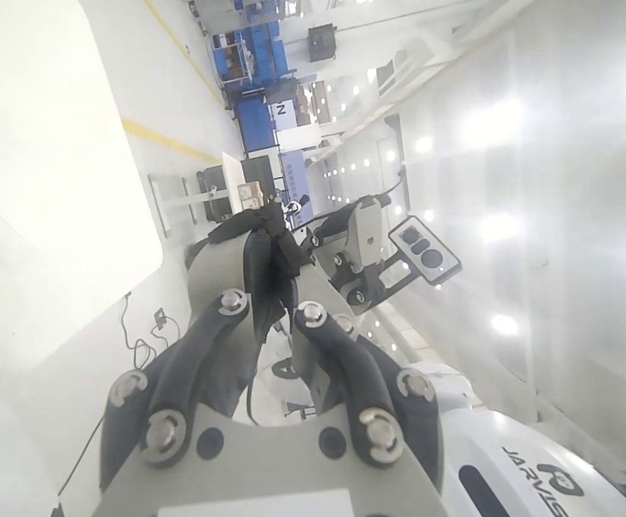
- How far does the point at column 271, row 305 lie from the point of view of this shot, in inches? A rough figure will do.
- 5 inches
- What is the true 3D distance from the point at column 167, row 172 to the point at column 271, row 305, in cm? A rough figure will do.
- 249 centimeters
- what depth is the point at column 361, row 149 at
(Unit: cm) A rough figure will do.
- 731 centimeters
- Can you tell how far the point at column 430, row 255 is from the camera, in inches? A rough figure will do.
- 11 inches
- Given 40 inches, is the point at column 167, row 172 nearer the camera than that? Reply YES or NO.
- NO
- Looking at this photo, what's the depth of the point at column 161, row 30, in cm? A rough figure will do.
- 267 centimeters
